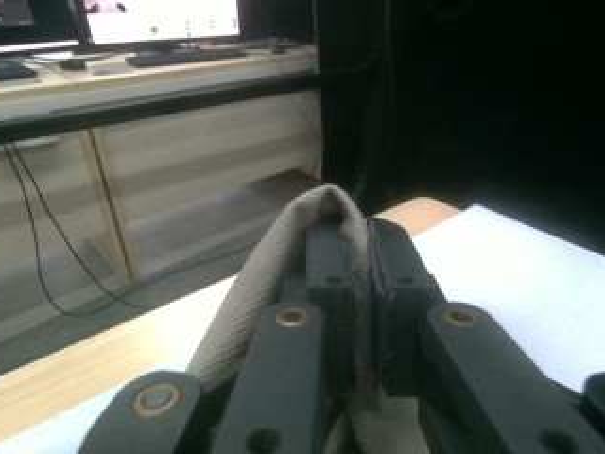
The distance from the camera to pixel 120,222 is 144.6 cm.
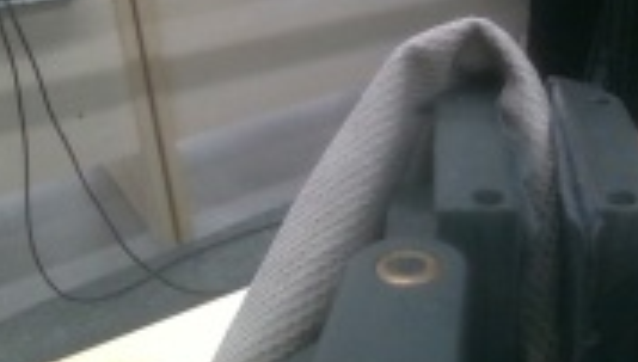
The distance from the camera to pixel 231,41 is 156.7 cm.
